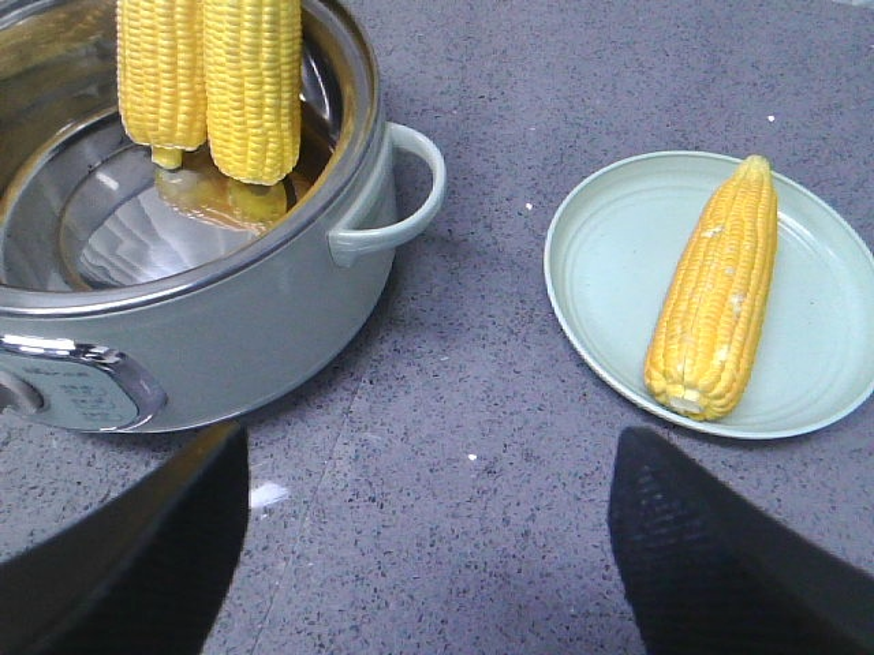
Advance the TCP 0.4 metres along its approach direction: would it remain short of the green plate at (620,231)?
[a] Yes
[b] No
b

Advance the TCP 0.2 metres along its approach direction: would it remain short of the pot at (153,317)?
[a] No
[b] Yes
a

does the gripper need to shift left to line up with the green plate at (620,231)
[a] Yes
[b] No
b

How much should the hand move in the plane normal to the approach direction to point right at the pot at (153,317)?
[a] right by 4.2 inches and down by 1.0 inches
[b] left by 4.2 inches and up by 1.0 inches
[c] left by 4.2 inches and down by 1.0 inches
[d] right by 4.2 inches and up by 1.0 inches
c

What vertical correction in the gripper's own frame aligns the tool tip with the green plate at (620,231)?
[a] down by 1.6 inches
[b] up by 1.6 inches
a

